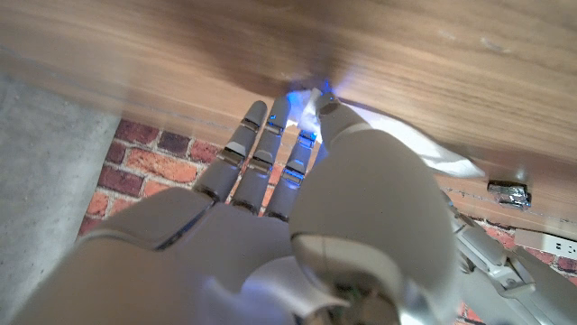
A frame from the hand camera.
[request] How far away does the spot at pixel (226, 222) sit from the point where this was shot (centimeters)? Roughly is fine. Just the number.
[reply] 7
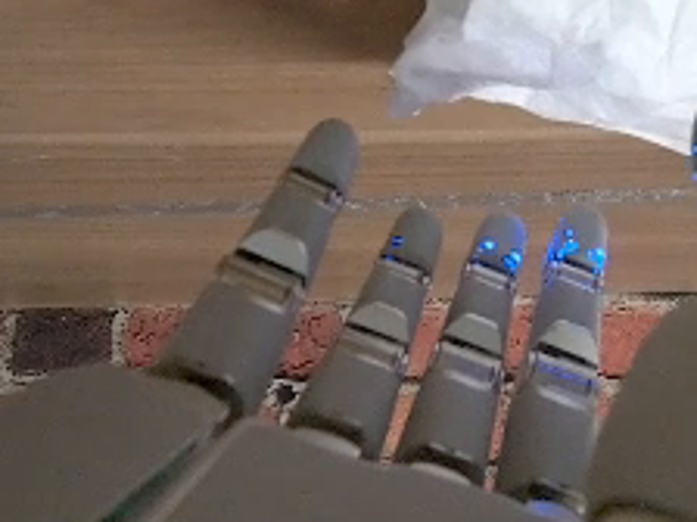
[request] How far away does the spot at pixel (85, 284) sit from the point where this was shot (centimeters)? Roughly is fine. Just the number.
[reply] 56
